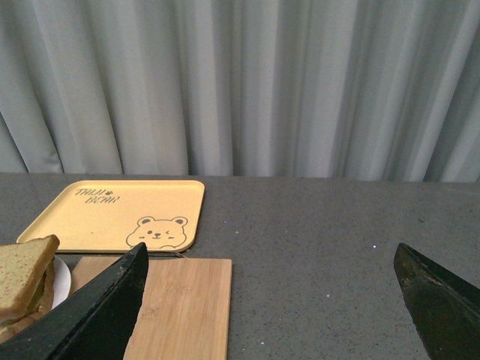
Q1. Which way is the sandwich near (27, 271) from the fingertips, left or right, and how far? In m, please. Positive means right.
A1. -0.267

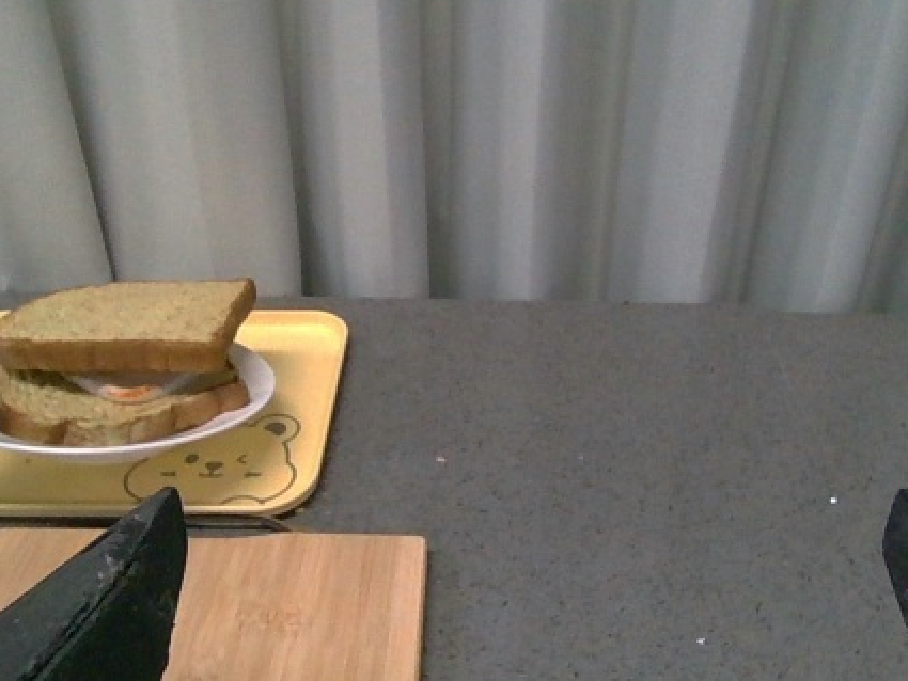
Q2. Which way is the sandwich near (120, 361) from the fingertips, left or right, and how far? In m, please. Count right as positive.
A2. -0.198

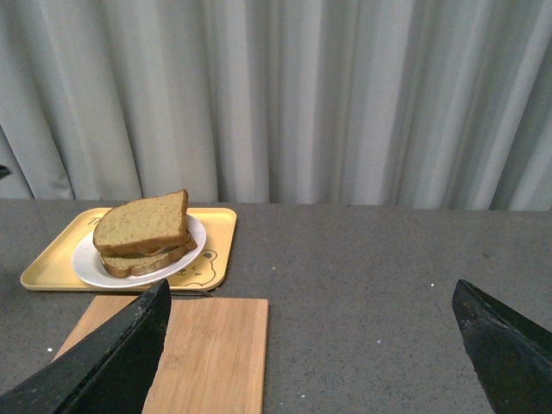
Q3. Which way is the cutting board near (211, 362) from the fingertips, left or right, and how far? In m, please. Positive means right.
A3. -0.080

